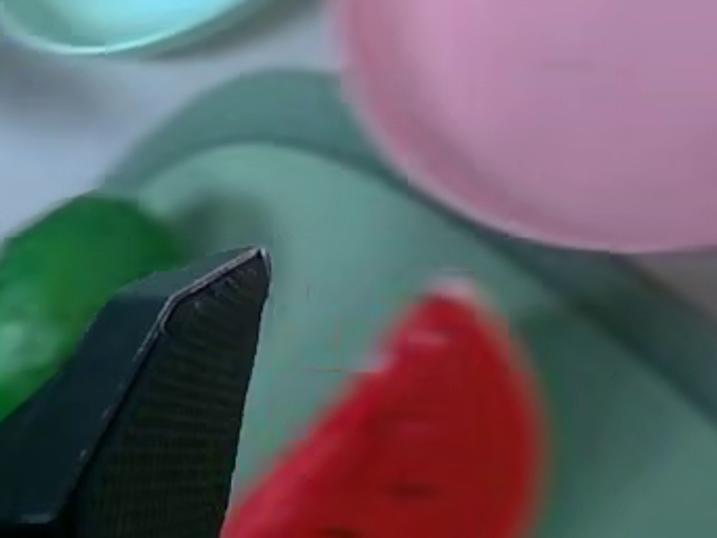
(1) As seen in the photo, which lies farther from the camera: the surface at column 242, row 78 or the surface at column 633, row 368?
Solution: The surface at column 242, row 78.
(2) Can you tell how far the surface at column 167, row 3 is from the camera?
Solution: Approx. 307 mm.
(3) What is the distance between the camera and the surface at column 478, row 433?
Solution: Approx. 168 mm.
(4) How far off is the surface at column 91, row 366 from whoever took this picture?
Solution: Approx. 72 mm.
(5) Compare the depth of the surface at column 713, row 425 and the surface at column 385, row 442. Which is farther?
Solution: The surface at column 713, row 425.
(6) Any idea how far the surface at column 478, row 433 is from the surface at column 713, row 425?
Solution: Approx. 63 mm.
